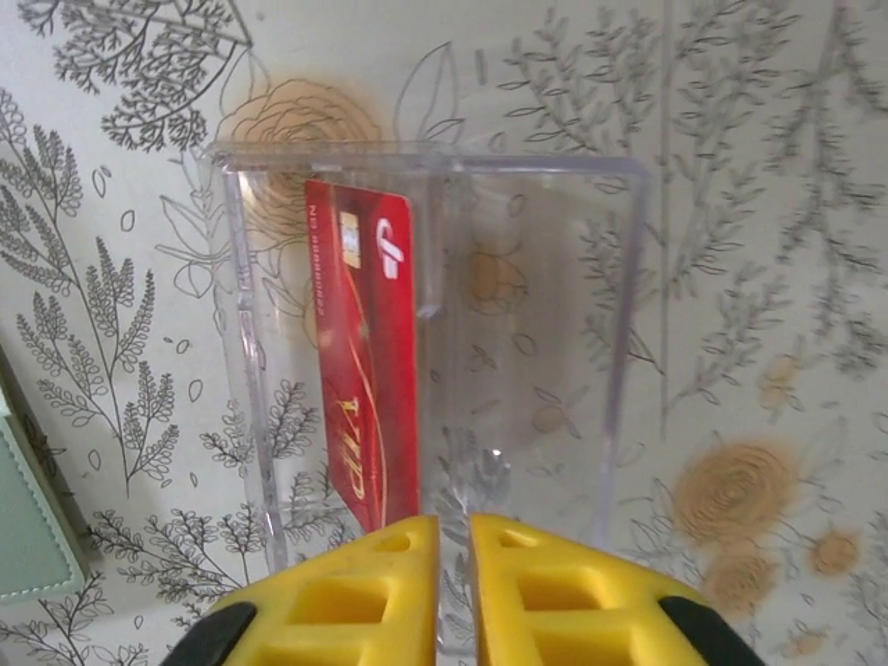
Question: How far is the fingertip position from the green cover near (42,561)?
[1] 5 cm
[2] 3 cm
[3] 13 cm
[4] 8 cm
Answer: [3]

